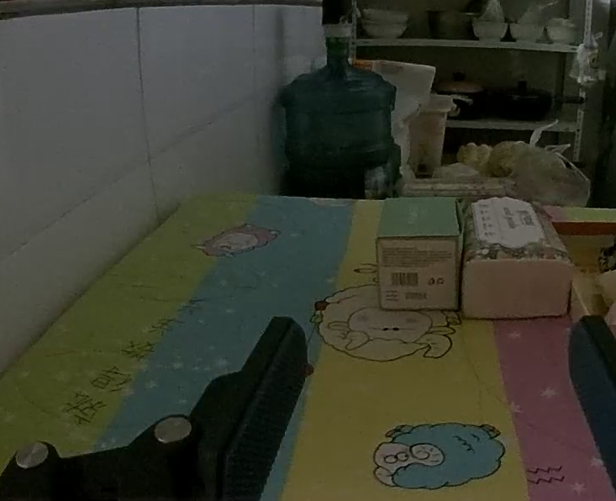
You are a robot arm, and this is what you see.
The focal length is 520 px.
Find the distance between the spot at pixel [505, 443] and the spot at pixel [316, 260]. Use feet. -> 0.9 feet
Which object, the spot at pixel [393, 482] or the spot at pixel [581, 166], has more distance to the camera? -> the spot at pixel [581, 166]
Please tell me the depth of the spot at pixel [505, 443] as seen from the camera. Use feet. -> 0.9 feet
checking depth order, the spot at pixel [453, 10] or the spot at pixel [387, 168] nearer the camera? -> the spot at pixel [387, 168]
